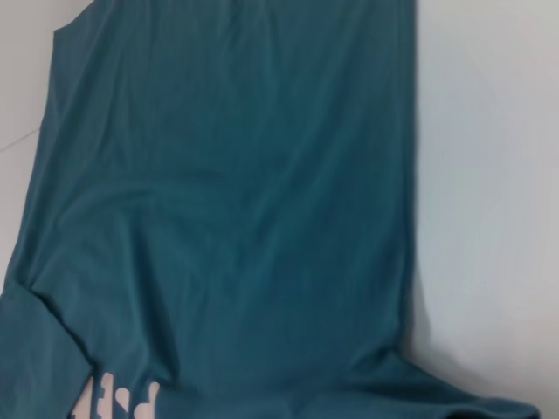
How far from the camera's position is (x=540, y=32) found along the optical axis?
27.4 cm

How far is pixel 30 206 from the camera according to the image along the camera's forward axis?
62.1 cm

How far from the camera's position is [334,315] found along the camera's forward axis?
12.12 inches

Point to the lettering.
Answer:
(123, 404)

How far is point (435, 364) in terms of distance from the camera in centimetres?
26.4

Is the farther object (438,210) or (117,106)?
(117,106)

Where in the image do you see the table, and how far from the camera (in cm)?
(489, 175), 27.2 cm

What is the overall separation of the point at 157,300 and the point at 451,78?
27.0 cm

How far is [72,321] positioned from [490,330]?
381 mm

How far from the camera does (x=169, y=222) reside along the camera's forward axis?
0.44 m

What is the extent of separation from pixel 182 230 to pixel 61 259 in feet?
0.62

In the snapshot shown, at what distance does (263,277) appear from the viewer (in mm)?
347

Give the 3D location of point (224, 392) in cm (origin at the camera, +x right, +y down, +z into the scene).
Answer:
(-3.9, 11.5, 33.9)

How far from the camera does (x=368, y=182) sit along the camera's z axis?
319 millimetres

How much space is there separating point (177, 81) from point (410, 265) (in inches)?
12.01

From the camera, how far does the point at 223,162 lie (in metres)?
0.41

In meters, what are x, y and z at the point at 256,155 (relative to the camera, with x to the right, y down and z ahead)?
(-0.021, -0.042, 0.392)

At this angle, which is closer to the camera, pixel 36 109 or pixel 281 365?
pixel 281 365

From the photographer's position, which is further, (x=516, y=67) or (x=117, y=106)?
(x=117, y=106)
